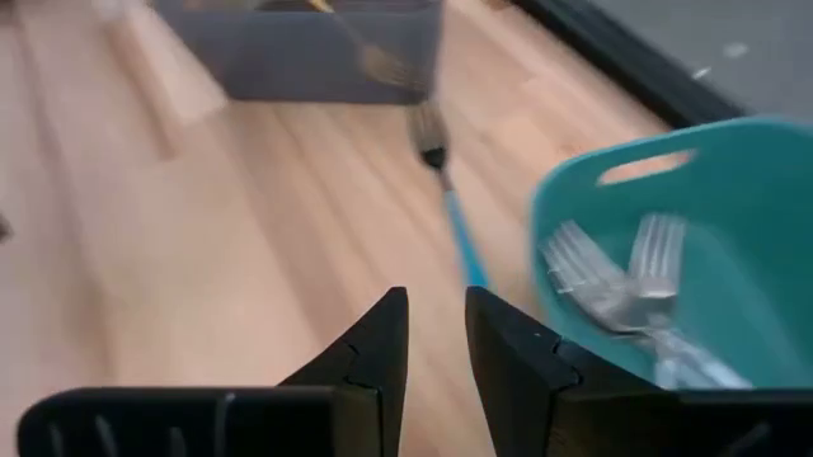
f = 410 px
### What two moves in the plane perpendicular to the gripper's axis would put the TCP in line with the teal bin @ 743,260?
18.0 cm right, 4.0 cm down.

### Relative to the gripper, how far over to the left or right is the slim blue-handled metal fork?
2.1 cm right.

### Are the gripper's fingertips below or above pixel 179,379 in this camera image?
Above.

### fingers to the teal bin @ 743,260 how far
21.6 cm.

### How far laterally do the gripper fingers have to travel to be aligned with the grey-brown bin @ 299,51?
8.2 cm left.

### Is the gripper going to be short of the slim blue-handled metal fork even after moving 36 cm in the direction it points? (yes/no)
No.

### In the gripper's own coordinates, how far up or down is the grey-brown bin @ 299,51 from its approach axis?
7.2 cm up.

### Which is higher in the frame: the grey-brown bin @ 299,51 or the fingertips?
The grey-brown bin @ 299,51.

